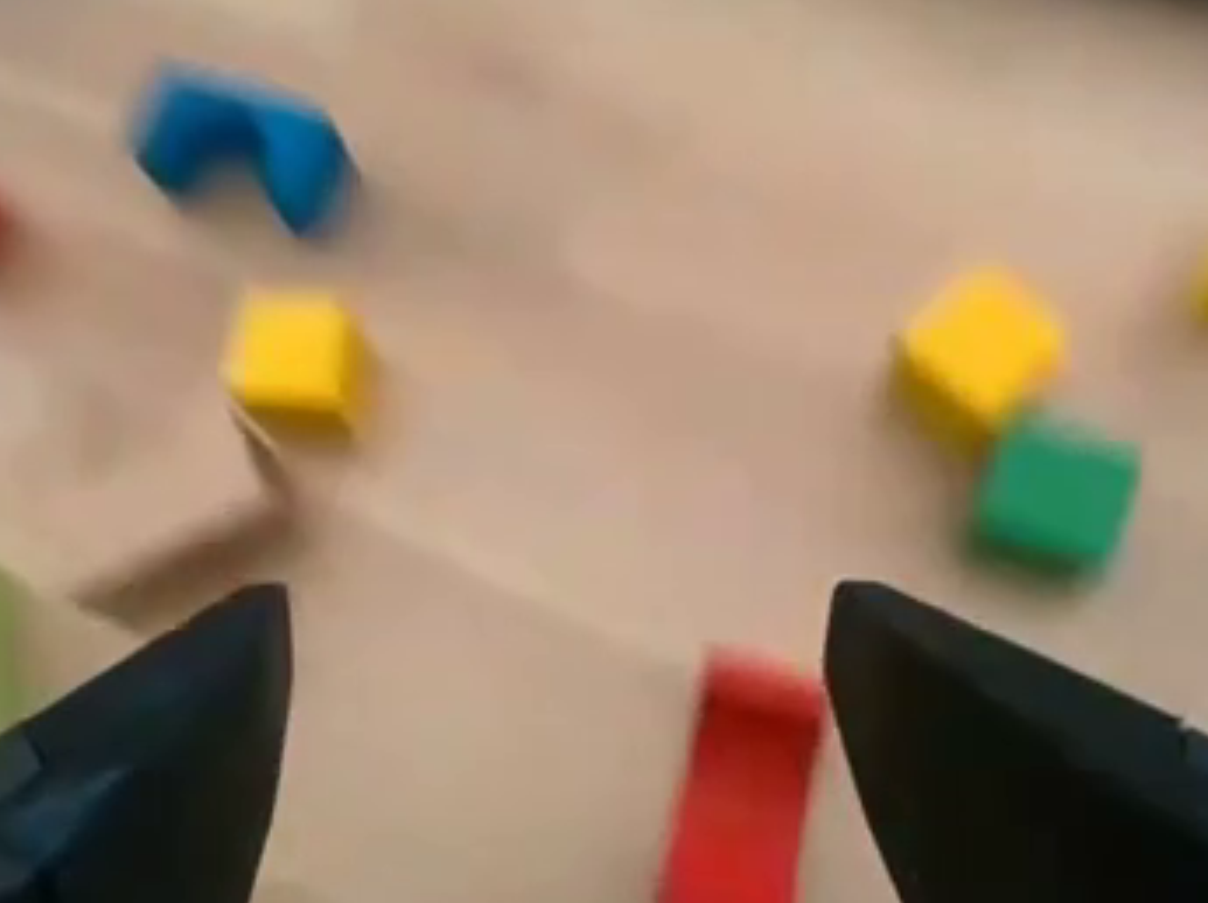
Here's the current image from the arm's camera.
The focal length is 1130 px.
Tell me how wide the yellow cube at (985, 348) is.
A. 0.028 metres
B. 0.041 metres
B
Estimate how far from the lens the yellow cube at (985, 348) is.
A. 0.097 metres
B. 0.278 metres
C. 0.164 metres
B
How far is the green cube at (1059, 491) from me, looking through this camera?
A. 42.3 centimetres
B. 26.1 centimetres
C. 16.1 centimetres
B
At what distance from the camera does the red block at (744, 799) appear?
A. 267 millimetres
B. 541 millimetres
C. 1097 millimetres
A
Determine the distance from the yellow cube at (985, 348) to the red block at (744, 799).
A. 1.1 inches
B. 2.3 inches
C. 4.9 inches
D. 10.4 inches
C
